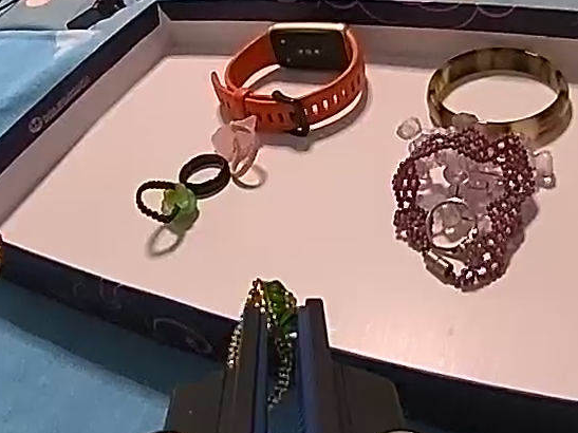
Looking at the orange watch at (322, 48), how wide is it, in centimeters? Roughly 7.1 centimeters.
